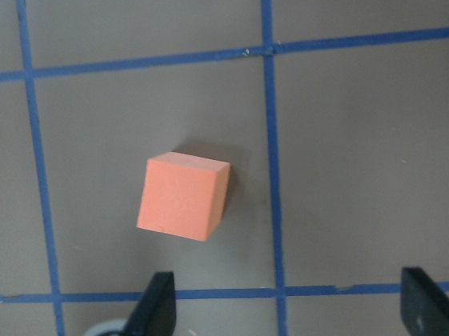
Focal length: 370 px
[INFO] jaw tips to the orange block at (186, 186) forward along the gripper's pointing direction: 6 inches
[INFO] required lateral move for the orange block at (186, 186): left
